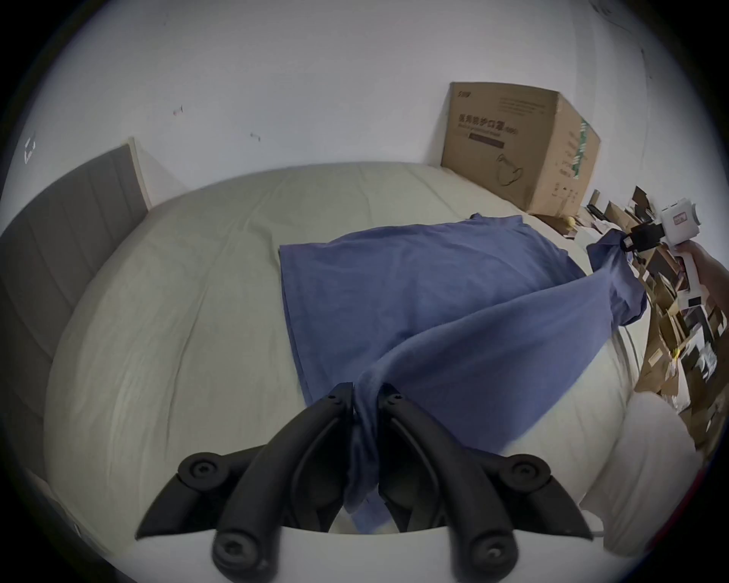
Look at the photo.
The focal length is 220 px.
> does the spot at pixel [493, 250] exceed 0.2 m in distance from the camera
Yes.
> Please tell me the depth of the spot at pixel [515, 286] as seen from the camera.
The depth is 0.284 m.
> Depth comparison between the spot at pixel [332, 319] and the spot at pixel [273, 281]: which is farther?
The farther one is the spot at pixel [273, 281].
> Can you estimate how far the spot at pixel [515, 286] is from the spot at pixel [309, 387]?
0.317 m
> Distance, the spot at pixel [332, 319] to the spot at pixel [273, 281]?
About 0.112 m, straight-line.
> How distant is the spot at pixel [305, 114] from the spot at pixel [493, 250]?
0.885 m or so.
